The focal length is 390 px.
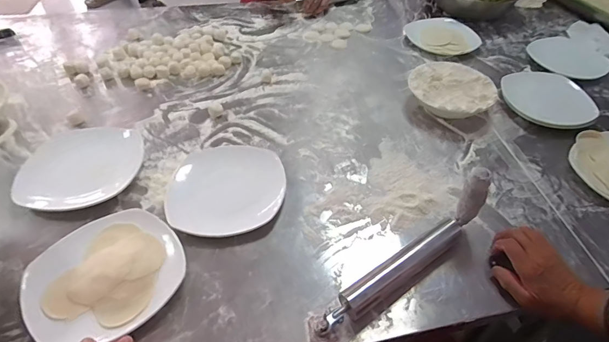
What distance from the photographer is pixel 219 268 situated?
0.556 metres

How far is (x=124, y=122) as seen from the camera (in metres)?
0.761

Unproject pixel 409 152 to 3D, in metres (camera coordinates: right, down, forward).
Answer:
(0.197, -0.035, 0.702)

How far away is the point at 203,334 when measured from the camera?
0.495 m

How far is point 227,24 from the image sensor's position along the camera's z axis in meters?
1.056

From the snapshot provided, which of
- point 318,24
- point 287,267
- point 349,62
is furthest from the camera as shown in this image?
point 318,24

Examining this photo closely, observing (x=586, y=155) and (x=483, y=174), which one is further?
(x=586, y=155)

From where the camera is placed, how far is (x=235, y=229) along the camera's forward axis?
591 millimetres

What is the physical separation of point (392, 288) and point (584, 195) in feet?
1.319

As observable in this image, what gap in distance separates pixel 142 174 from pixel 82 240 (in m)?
0.141

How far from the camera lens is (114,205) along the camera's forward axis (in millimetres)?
638

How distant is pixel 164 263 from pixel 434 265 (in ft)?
1.199

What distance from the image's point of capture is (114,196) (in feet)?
2.104

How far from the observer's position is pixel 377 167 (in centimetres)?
67.9

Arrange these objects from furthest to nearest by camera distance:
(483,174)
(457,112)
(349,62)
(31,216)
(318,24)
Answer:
(318,24)
(349,62)
(457,112)
(31,216)
(483,174)

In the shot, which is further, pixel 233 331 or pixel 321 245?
pixel 321 245

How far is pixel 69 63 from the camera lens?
0.879 meters

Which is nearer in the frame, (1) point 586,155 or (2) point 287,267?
(2) point 287,267

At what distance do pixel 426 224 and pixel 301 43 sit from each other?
1.944 ft

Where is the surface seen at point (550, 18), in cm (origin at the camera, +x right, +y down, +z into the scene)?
(76.2, -47.3, 110.2)

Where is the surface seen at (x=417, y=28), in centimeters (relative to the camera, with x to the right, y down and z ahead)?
(31.1, -39.1, 101.2)

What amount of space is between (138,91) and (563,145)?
0.865 meters

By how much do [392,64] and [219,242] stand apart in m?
0.612
